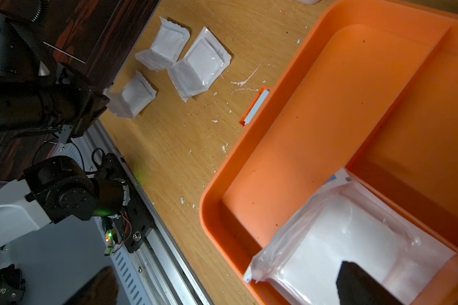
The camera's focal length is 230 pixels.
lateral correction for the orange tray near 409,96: right
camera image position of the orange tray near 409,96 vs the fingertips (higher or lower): higher
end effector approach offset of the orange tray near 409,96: 4 inches
